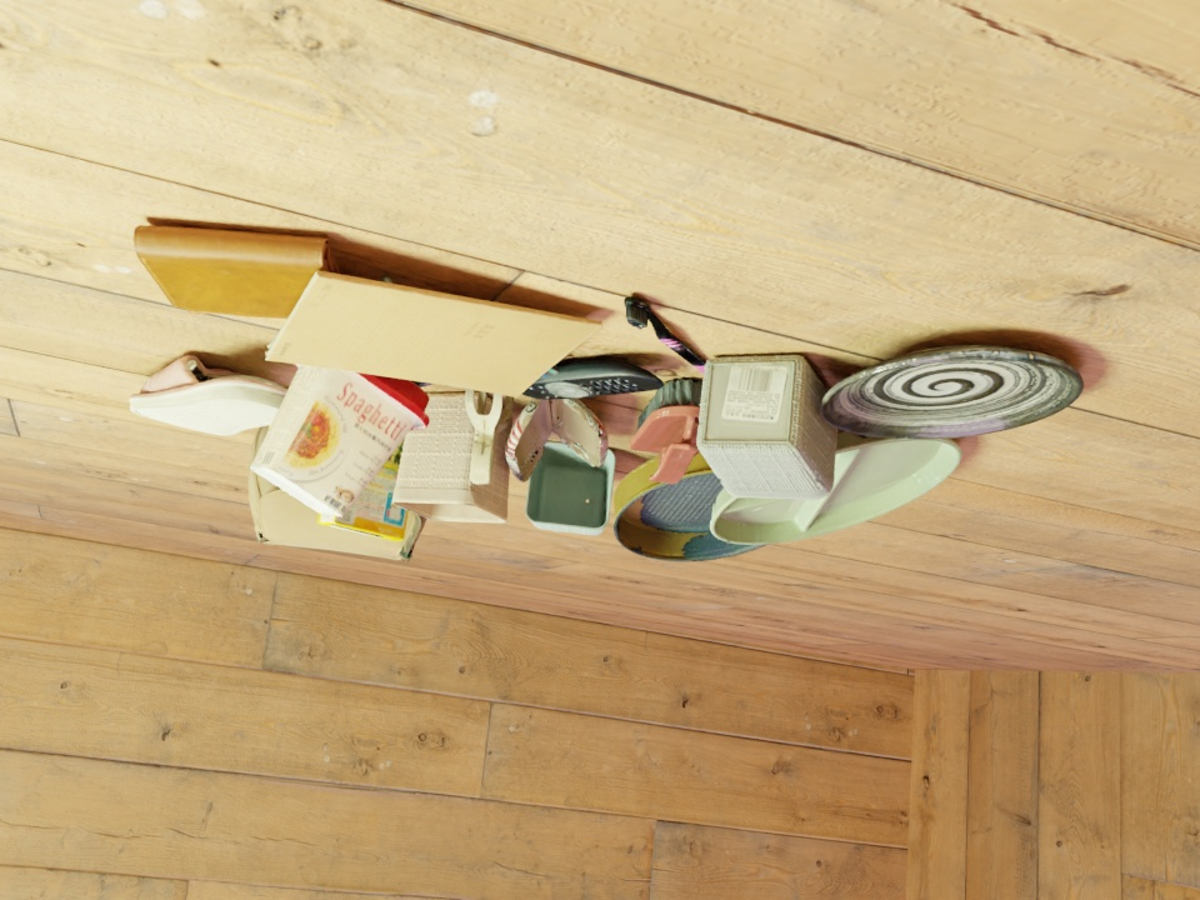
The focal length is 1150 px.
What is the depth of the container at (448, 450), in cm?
110.5
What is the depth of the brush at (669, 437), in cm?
100.4
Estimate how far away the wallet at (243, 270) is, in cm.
80.7
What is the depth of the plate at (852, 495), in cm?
104.9
